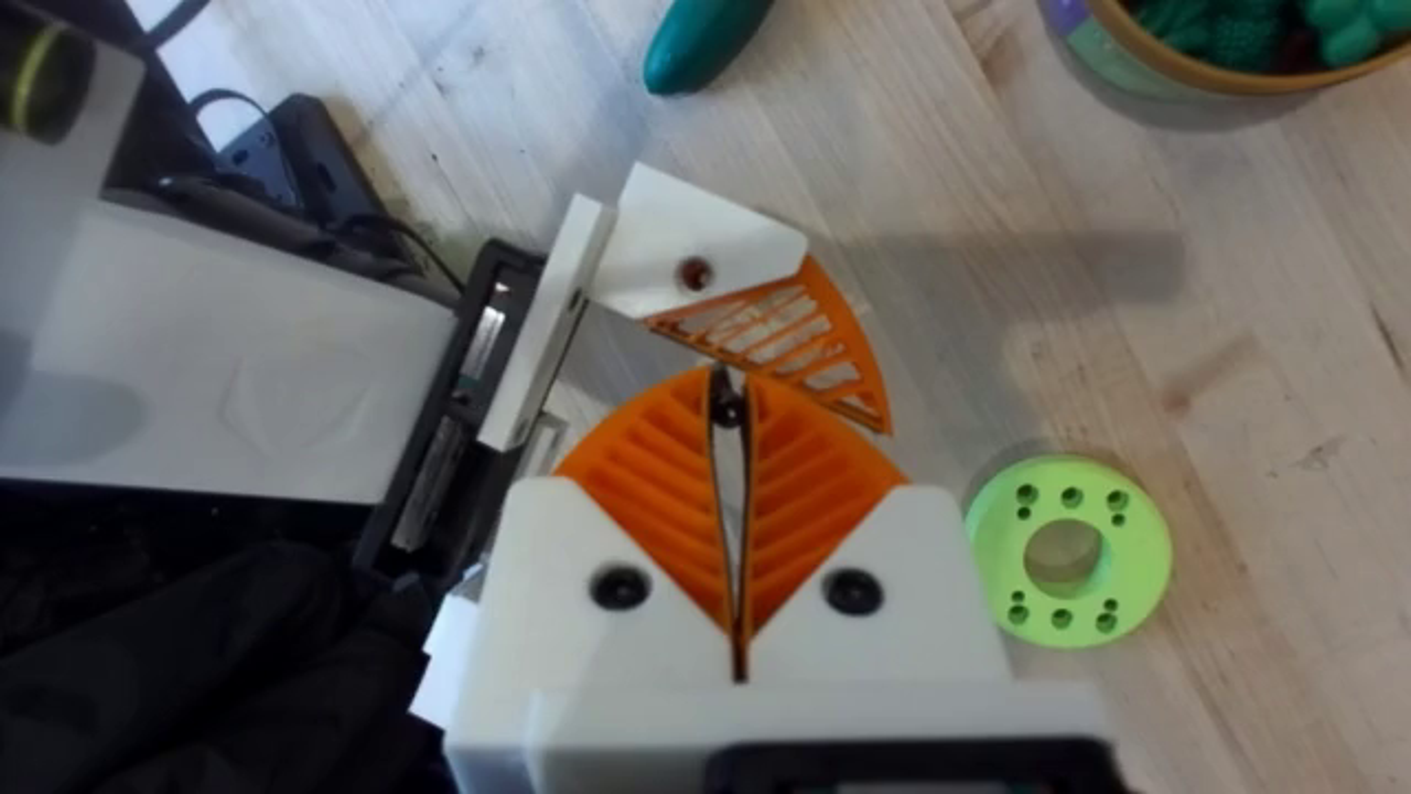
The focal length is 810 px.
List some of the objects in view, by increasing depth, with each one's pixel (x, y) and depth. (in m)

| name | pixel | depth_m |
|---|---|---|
| lime green plastic ring | [42, 43] | 0.124 |
| round container | [47, 69] | 0.127 |
| round container | [1101, 34] | 0.282 |
| green plastic toy | [1244, 45] | 0.284 |
| lime green plastic ring | [1129, 574] | 0.359 |

